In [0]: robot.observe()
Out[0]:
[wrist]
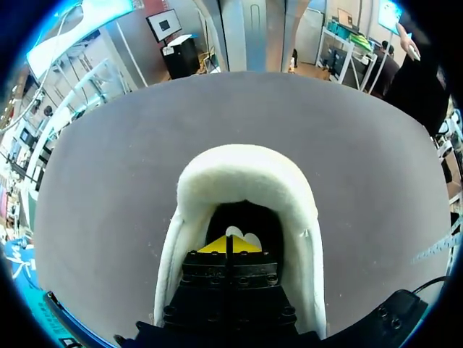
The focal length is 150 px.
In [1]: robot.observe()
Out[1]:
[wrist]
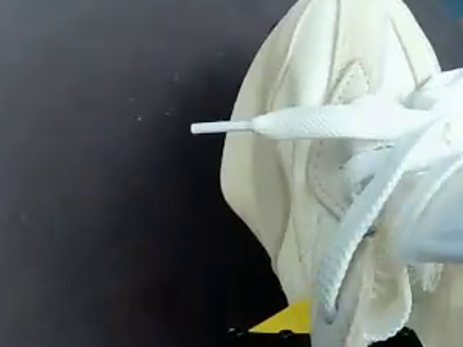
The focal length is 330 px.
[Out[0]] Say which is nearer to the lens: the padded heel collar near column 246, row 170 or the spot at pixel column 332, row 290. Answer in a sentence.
Looking at the padded heel collar near column 246, row 170 and the spot at pixel column 332, row 290, the camera sits closer to the padded heel collar near column 246, row 170.

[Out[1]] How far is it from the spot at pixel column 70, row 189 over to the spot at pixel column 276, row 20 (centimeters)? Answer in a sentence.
The actual distance between the spot at pixel column 70, row 189 and the spot at pixel column 276, row 20 is close to 22.4cm.

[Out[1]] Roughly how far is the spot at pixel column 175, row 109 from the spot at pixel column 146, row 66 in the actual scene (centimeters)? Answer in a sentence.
The 3D distance between the spot at pixel column 175, row 109 and the spot at pixel column 146, row 66 comes to 4.7cm.

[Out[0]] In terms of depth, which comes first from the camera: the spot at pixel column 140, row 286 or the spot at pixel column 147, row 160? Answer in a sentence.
Looking at the spot at pixel column 140, row 286 and the spot at pixel column 147, row 160, what sits nearer the lens is the spot at pixel column 140, row 286.

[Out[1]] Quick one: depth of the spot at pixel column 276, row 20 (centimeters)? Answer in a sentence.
The distance from the camera to the spot at pixel column 276, row 20 comes out to 27.8cm.

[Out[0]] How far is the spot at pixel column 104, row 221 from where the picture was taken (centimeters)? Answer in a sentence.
The camera is separated from the spot at pixel column 104, row 221 by 16.3cm.

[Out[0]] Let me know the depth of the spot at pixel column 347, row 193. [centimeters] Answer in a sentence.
The spot at pixel column 347, row 193 appears at a camera distance of 14.6cm.

